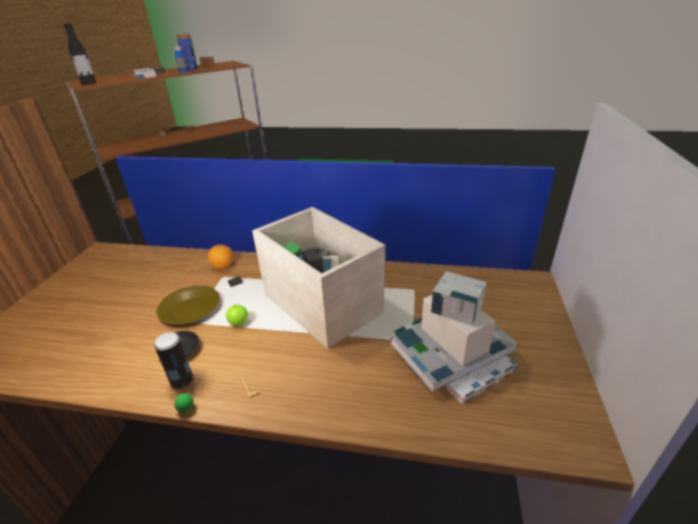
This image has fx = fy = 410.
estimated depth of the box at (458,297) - 863 mm
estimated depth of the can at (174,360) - 897 mm
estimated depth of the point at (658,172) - 722 mm
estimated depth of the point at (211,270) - 1347 mm
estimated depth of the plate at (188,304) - 1198 mm
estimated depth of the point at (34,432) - 1339 mm
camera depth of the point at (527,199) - 1431 mm
